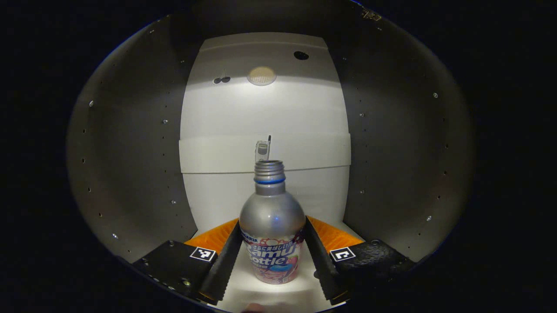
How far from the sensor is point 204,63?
0.709 ft

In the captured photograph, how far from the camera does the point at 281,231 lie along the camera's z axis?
9.3 centimetres

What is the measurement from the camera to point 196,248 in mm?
69

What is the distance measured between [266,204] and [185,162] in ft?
0.658

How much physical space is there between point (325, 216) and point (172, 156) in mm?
321

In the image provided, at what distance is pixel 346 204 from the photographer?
258mm

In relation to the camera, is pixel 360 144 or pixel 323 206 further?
pixel 323 206

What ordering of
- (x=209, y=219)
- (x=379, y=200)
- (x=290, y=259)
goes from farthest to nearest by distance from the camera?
1. (x=209, y=219)
2. (x=379, y=200)
3. (x=290, y=259)

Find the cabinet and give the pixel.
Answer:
[131,152]

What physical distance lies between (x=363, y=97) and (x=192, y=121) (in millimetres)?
314

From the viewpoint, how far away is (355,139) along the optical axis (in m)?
0.230

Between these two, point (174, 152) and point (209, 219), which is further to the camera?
point (209, 219)

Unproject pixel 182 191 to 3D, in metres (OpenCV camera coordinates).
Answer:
(-0.178, 0.071, 0.214)

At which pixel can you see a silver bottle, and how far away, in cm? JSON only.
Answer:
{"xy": [271, 225], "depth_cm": 9.3}

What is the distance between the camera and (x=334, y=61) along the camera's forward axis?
9.32 inches

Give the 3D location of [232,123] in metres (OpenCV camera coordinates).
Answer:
(-0.075, -0.068, 0.227)

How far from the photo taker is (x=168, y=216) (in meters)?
0.157

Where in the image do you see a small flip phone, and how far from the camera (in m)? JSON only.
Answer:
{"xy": [262, 150], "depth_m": 0.232}

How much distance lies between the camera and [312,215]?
248 millimetres

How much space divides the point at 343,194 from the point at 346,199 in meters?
0.018
